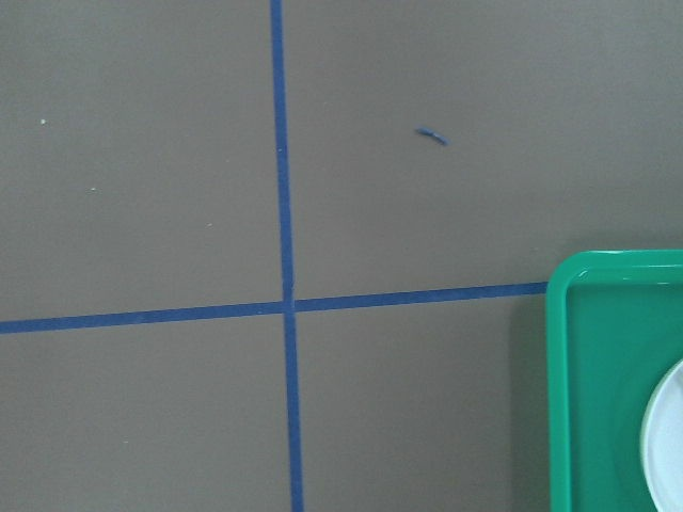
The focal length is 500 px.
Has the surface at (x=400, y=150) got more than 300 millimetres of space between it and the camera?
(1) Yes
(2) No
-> (1) Yes
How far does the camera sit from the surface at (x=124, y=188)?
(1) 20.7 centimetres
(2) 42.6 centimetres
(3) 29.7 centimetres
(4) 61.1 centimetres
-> (2) 42.6 centimetres
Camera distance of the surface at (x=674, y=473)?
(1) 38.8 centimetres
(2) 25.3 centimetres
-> (1) 38.8 centimetres
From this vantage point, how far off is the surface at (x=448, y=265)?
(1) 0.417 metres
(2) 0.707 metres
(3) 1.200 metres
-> (1) 0.417 metres
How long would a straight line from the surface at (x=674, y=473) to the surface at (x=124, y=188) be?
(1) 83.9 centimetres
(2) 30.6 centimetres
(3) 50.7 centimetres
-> (3) 50.7 centimetres
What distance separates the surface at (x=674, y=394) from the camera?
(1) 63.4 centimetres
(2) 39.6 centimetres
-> (2) 39.6 centimetres
